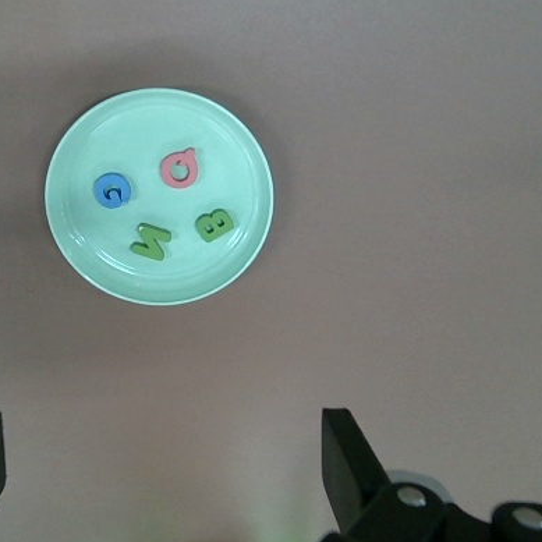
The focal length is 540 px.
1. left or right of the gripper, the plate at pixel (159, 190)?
left
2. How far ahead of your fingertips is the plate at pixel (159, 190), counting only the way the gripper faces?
approximately 33.3 centimeters
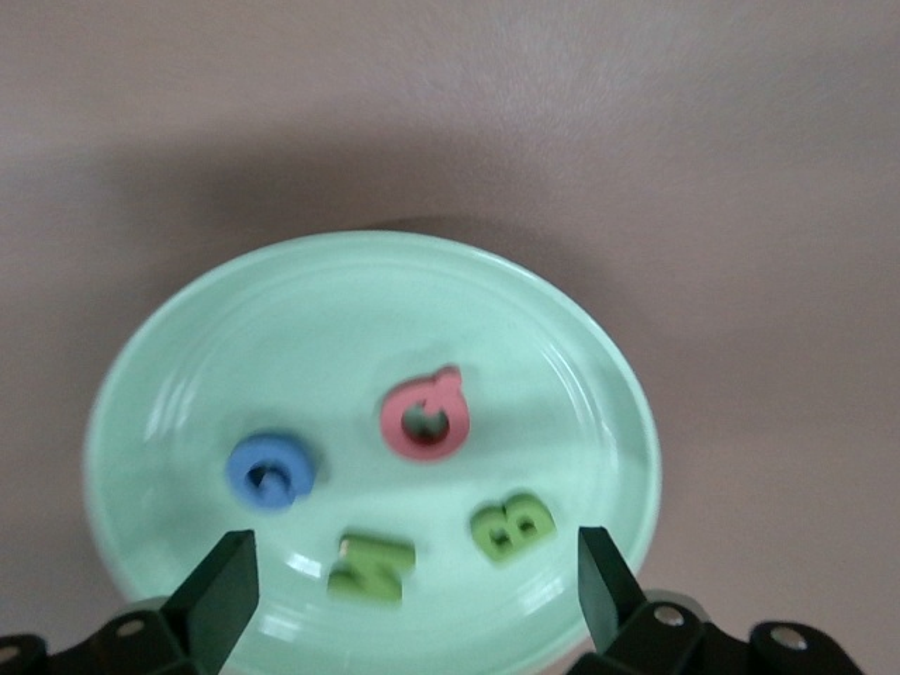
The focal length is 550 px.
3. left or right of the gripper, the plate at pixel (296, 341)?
left
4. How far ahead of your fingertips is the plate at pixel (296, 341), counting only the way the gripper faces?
approximately 3.4 centimeters
